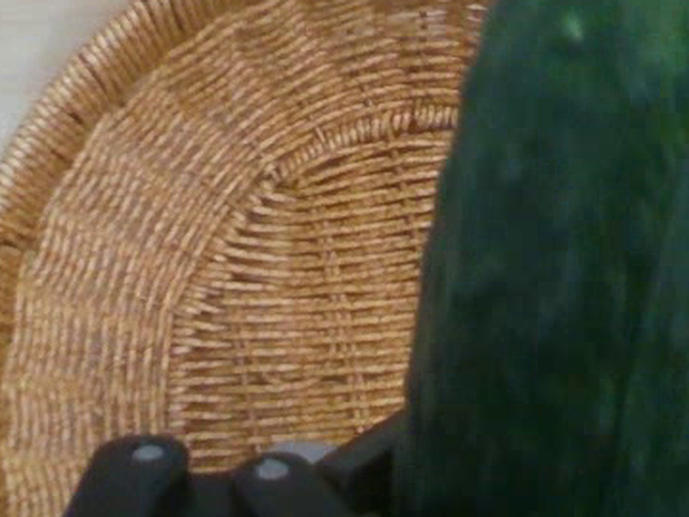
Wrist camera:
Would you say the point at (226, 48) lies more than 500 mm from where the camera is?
no
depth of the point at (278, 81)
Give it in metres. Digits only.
0.363
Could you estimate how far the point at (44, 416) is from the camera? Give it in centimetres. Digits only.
33.9
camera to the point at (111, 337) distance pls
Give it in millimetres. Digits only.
359
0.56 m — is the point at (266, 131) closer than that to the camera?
yes
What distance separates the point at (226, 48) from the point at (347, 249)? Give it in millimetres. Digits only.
74
